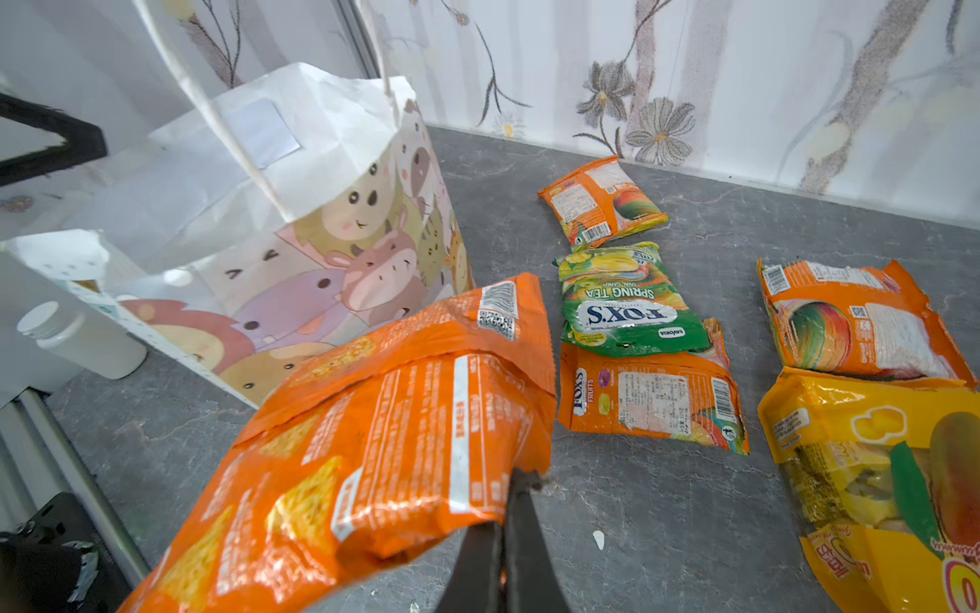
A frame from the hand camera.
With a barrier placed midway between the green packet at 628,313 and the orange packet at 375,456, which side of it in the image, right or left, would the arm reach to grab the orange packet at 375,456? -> left
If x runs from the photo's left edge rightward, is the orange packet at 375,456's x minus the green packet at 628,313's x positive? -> no
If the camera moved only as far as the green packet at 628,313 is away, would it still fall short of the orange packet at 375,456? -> no
